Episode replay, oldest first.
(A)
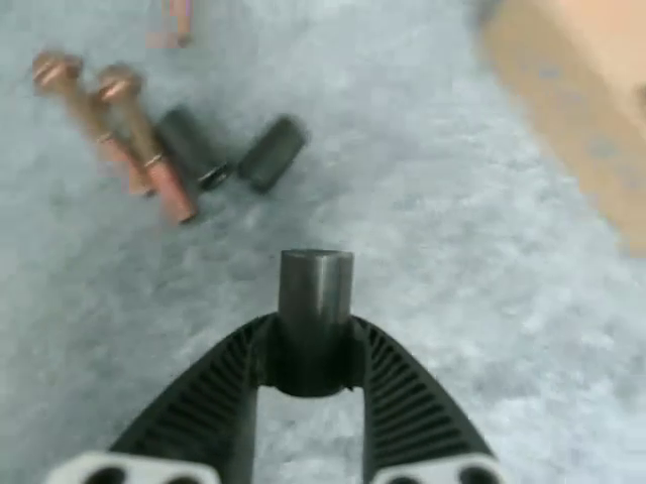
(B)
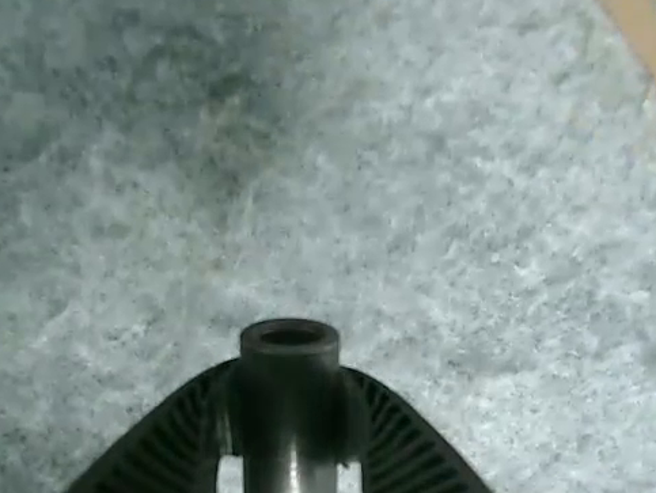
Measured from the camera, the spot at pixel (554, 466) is 208 millimetres away.
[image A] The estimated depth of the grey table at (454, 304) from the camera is 210 millimetres.
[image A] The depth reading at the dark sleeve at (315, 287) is 110 millimetres.
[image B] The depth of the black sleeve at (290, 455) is 113 millimetres.
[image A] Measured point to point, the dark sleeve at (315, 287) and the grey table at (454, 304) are 118 millimetres apart.
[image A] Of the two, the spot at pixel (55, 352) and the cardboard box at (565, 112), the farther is the cardboard box at (565, 112).
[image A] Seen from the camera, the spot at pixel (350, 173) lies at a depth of 218 millimetres.
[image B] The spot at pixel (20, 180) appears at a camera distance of 184 millimetres.
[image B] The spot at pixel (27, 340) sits 185 millimetres from the camera.
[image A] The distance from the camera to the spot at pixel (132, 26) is 218 millimetres.
